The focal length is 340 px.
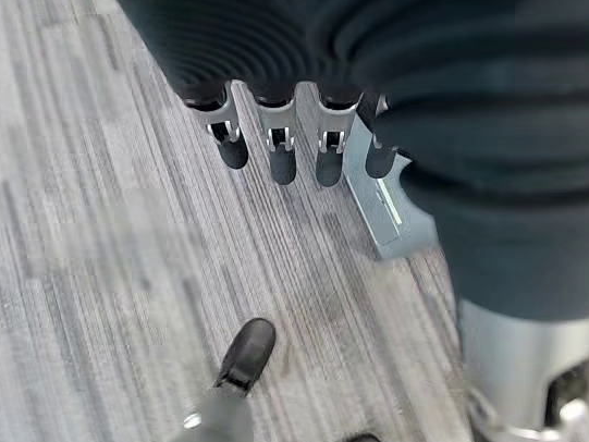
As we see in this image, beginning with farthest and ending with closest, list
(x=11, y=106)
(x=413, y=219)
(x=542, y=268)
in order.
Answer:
1. (x=11, y=106)
2. (x=413, y=219)
3. (x=542, y=268)

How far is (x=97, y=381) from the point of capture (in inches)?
21.81

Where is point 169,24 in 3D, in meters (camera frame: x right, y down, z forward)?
(-0.026, -0.040, 0.072)

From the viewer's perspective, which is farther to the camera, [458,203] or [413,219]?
[413,219]

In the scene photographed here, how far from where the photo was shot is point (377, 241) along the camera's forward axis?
0.627m

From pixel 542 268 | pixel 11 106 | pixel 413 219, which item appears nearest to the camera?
pixel 542 268

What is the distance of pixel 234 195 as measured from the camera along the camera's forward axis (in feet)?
2.039

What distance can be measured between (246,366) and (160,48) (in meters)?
0.544

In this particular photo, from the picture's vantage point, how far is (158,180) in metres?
0.617

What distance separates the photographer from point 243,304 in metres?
0.590

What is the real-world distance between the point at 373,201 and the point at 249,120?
278 millimetres

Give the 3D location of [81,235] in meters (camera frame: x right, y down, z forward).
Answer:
(-0.354, 0.025, 0.592)

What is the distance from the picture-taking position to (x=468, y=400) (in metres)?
0.081

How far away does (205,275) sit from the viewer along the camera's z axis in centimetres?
59.4

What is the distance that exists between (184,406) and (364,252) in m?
0.393

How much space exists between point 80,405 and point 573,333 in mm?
673

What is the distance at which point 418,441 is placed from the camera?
0.569m

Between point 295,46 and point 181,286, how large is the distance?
567 millimetres

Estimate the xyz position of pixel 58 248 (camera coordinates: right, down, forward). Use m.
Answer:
(-0.386, 0.046, 0.586)

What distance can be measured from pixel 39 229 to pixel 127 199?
143 mm

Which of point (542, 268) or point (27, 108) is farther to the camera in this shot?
point (27, 108)

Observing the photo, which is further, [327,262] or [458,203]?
[327,262]

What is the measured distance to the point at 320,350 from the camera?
1.920 feet
